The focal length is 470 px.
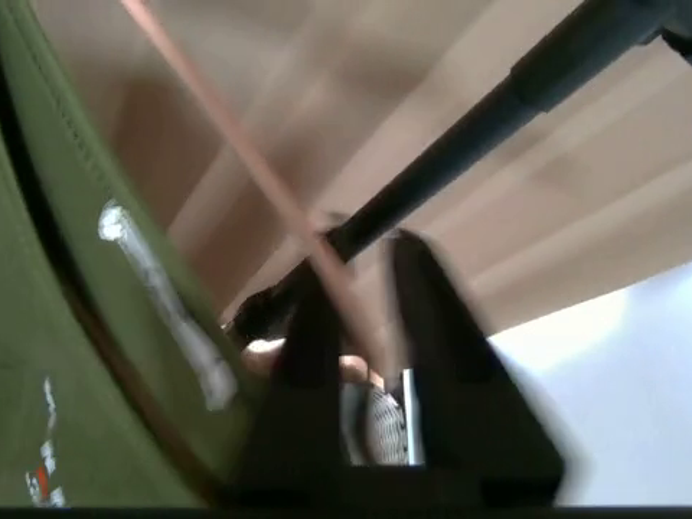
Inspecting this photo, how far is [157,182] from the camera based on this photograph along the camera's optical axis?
0.612 m

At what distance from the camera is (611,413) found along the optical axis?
83.7cm

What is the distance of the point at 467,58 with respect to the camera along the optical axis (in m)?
0.460

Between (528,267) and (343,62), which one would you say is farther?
(528,267)

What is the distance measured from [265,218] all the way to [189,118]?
0.212 meters

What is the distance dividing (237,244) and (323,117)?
300 mm

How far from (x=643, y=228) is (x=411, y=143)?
0.415m

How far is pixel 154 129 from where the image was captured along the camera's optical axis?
526 mm

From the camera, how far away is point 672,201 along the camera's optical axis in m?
0.659

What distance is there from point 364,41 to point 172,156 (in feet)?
0.906

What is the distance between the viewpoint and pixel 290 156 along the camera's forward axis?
1.890 ft

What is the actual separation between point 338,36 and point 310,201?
268 mm

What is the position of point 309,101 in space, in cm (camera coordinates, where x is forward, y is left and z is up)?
(49.6, 3.9, 16.8)

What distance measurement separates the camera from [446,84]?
0.490m

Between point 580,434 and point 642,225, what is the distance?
41.5 centimetres

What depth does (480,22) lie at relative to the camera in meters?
0.424

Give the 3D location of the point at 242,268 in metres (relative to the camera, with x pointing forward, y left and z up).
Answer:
(0.823, 0.183, -0.017)

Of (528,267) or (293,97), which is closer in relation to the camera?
(293,97)

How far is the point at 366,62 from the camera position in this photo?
1.499 ft

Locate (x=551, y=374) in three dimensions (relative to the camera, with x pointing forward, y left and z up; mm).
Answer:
(939, -411, -230)
